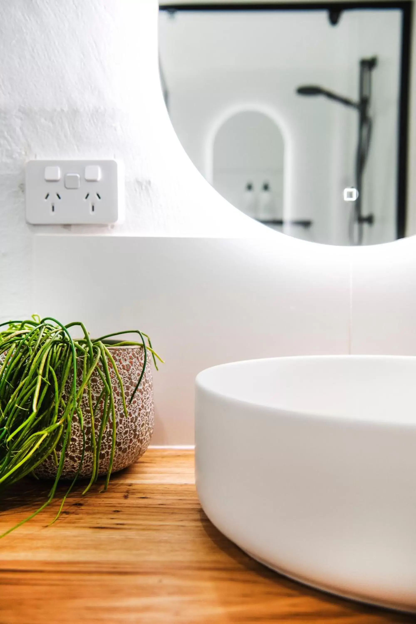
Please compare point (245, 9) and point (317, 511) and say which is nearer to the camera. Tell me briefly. Looks like point (317, 511).
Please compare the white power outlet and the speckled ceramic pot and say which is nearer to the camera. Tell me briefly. Looks like the speckled ceramic pot.
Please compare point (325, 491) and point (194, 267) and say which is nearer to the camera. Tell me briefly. Looks like point (325, 491).
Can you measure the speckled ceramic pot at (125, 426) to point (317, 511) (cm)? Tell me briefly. 24.6 centimeters
